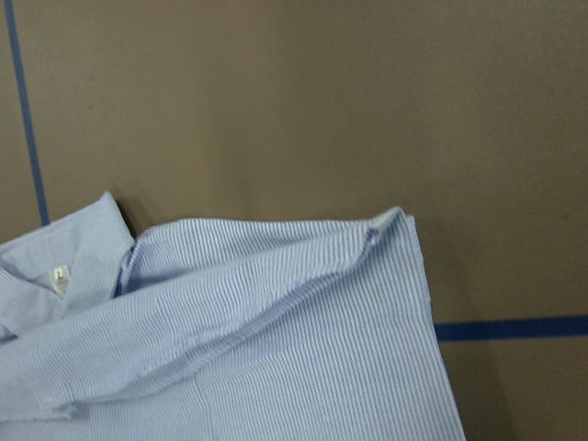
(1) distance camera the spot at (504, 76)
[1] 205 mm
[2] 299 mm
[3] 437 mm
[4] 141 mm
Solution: [1]
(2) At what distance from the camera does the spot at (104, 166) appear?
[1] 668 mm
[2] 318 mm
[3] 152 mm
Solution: [2]
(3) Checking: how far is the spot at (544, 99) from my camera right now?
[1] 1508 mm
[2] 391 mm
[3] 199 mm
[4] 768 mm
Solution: [3]
